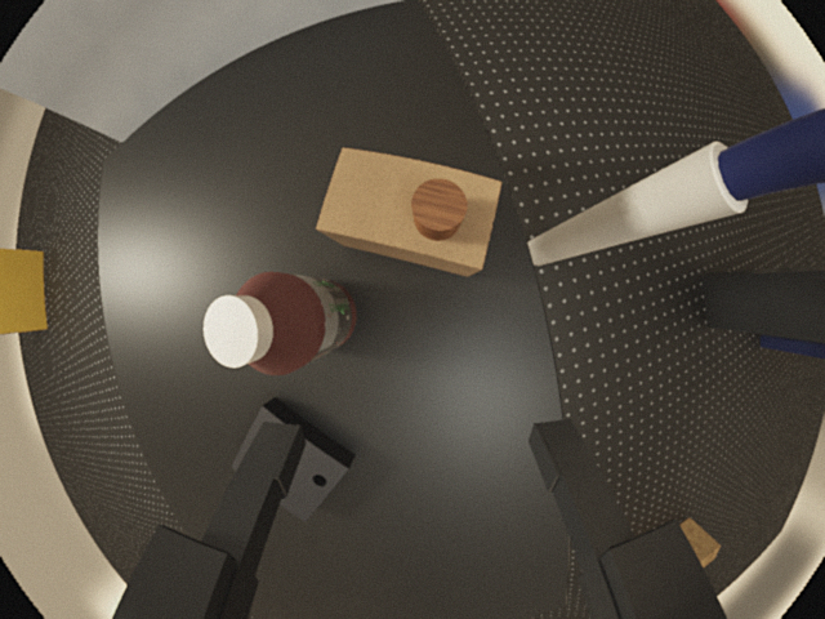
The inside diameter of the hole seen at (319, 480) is 13 millimeters.
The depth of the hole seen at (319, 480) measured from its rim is 13 millimeters.
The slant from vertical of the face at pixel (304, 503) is 90°.
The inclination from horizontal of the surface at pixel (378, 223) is 0°.
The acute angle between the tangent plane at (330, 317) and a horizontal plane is 90°.
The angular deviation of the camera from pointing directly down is 4°.
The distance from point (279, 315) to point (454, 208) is 95 millimeters.
